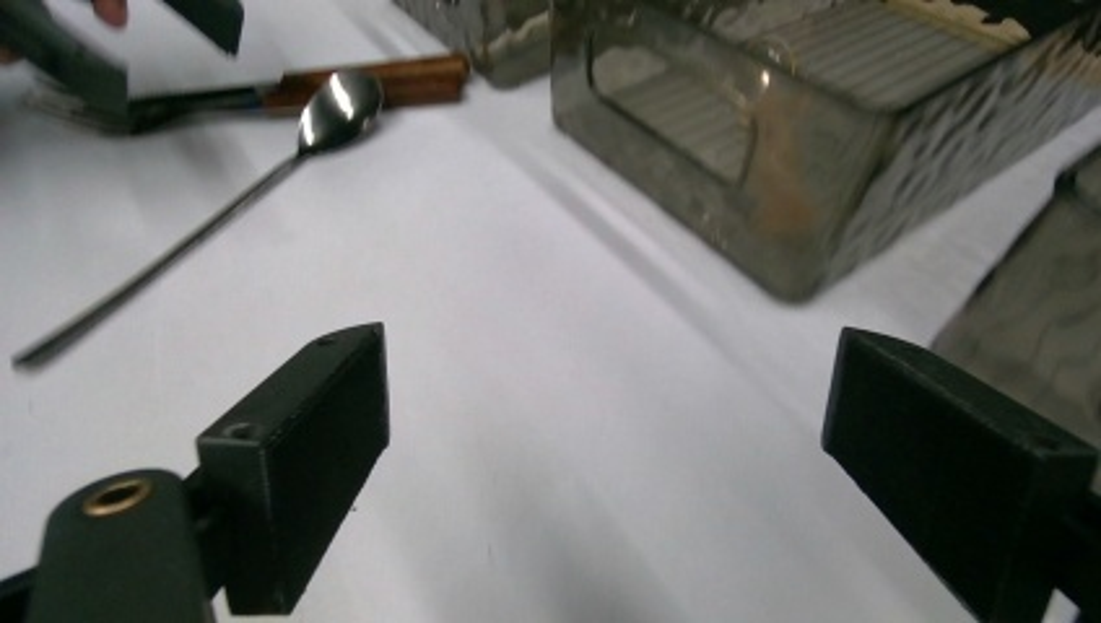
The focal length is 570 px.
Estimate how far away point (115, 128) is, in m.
0.277
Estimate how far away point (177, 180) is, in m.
0.255
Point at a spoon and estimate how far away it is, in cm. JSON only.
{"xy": [336, 107], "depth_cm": 26.2}
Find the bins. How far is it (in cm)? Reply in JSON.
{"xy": [808, 157], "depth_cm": 16.1}
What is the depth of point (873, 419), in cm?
8.7
